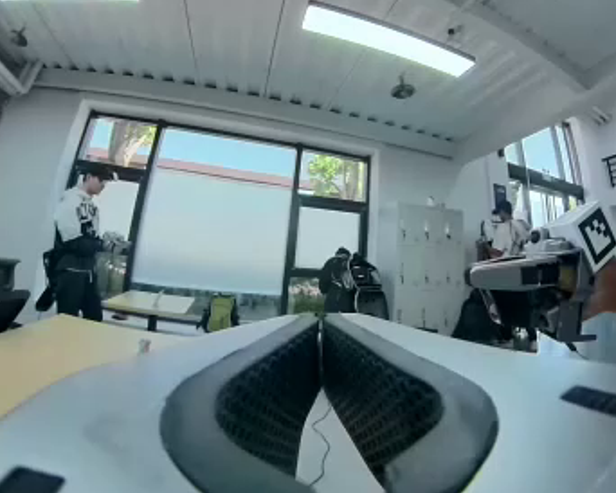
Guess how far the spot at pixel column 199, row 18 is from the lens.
152 cm

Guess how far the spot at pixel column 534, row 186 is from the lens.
412 cm

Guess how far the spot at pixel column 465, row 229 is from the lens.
338 cm

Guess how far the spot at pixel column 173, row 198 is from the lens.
285 cm

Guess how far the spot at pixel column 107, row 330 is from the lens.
117 cm

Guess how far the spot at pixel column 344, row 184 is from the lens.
331 cm

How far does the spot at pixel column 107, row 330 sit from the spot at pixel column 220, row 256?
185 cm

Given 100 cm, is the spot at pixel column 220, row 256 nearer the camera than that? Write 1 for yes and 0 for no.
0

